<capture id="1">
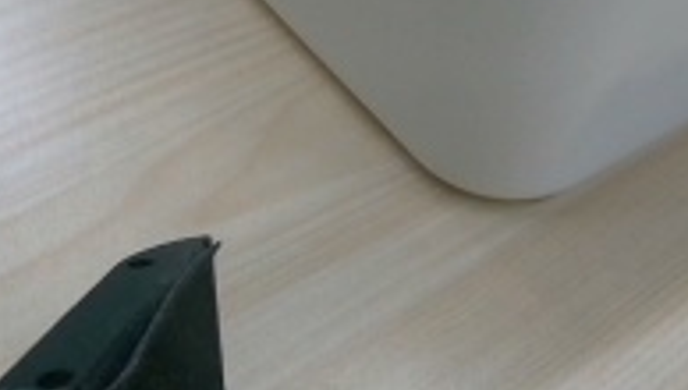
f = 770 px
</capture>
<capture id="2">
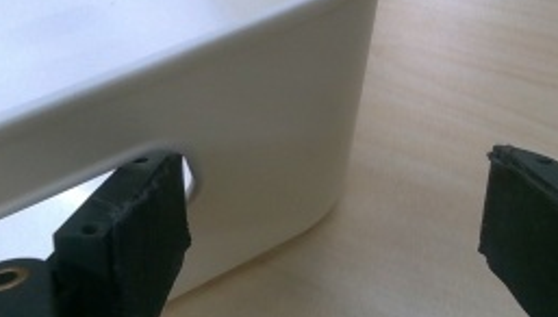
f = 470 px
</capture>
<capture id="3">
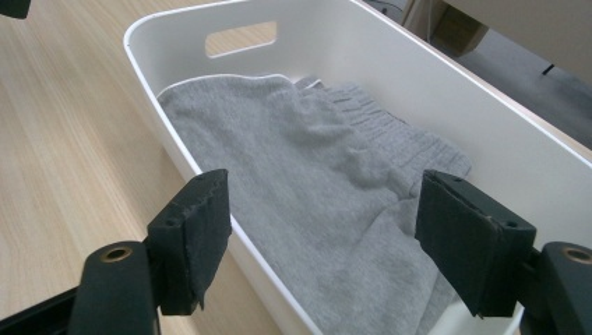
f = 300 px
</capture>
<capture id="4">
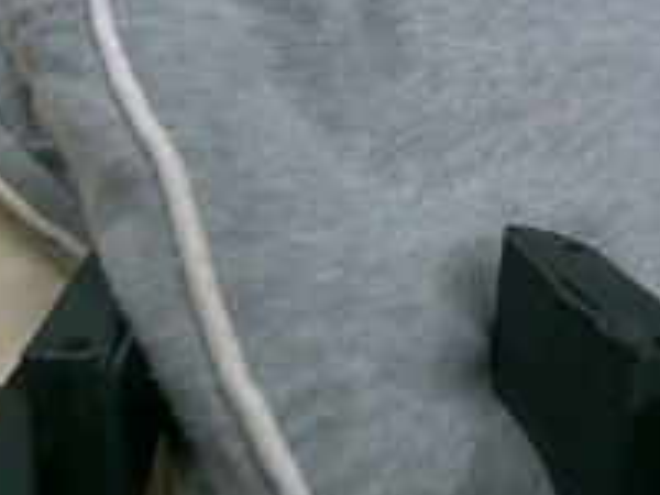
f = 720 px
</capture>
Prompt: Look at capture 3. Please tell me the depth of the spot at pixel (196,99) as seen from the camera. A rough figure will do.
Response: 208mm

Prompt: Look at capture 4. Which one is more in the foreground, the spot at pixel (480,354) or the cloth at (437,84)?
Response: The spot at pixel (480,354)

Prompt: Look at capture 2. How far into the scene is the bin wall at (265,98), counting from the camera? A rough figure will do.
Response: 93mm

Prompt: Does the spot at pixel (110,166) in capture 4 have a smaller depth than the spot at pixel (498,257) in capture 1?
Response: Yes

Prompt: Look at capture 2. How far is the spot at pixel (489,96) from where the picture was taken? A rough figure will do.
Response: 197mm

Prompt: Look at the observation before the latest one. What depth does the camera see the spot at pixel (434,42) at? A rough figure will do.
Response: 1886mm

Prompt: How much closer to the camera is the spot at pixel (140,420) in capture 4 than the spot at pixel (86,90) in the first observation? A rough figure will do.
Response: 161mm

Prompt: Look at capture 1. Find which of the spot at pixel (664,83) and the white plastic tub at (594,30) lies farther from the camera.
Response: The spot at pixel (664,83)

